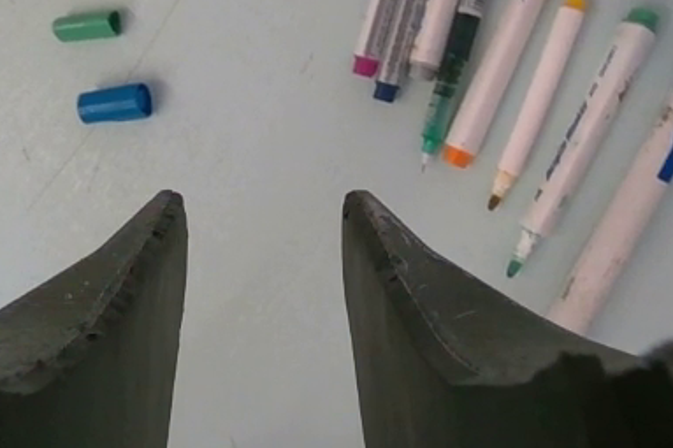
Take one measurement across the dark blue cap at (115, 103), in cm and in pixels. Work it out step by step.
Actual size ≈ 3.4 cm
Endpoints: (77, 107), (151, 101)
Apparent size = √((151 − 77)² + (107 − 101)²) = 74 px
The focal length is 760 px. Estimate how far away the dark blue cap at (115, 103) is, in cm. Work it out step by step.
Depth = focal length × actual size / apparent size = 760 × 3.4 / 74 = 34.9 cm
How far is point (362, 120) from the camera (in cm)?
31.8
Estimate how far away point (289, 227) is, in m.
0.326
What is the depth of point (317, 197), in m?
0.322
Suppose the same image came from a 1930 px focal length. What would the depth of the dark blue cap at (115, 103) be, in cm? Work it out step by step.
Depth = focal length × actual size / apparent size = 1930 × 3.4 / 74 = 88.7 cm
